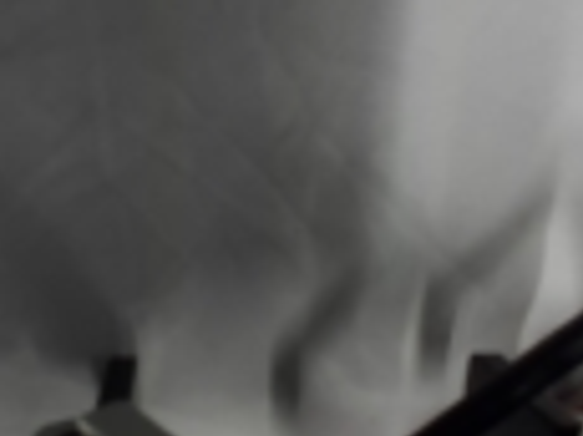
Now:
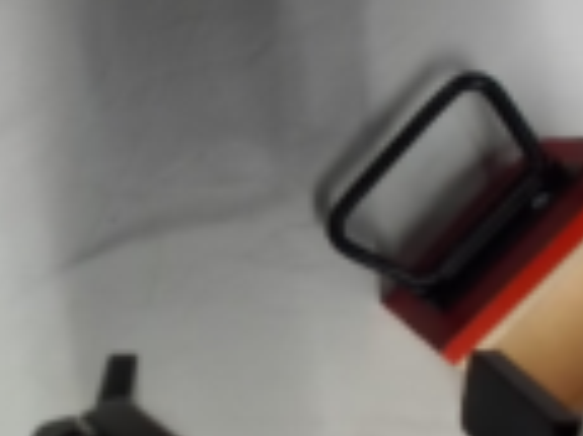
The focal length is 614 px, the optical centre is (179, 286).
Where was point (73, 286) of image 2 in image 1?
out of view
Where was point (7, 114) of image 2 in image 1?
out of view
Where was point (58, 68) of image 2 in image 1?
out of view
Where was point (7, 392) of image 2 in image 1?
out of view
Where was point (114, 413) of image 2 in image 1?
on the gripper
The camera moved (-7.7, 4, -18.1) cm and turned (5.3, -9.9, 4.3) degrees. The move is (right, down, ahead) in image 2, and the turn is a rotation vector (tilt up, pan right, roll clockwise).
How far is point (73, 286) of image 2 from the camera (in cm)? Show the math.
Same point in image 1: out of view, so can't triangulate
Depth by eye: about 32.1 cm
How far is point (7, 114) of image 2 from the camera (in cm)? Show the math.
Same point in image 1: out of view, so can't triangulate
Depth by eye: about 29.8 cm
